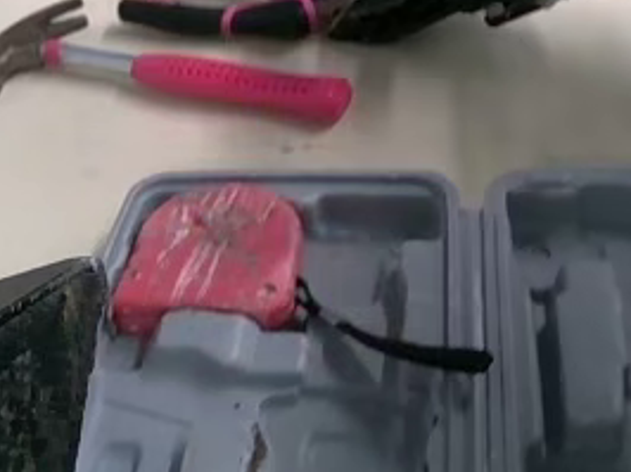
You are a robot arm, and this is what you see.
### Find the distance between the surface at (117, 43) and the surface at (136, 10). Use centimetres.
2.0 cm

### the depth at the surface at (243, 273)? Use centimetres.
29.6 cm

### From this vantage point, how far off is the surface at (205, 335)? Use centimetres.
28.0 cm

